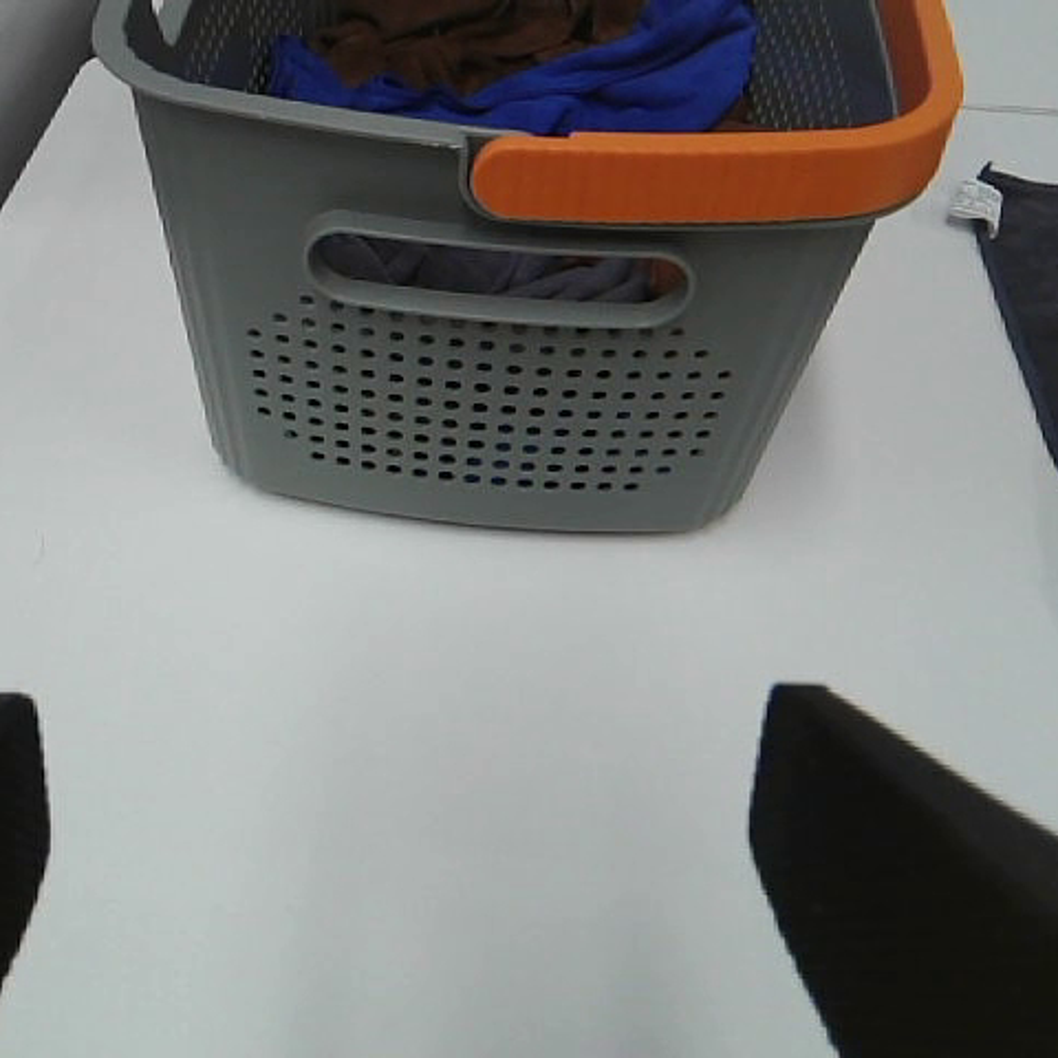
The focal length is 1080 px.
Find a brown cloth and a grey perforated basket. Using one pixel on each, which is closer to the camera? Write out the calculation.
Brown cloth: at (463, 45), depth ~ 58.0 cm
Grey perforated basket: at (474, 408), depth ~ 39.6 cm
Comparison: 39.6 < 58.0
Answer: grey perforated basket
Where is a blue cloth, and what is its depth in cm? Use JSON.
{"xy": [675, 76], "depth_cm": 55.4}
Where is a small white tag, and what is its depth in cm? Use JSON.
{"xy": [979, 199], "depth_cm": 59.8}
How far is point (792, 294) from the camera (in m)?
0.347
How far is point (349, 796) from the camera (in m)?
0.380
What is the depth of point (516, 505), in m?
0.436
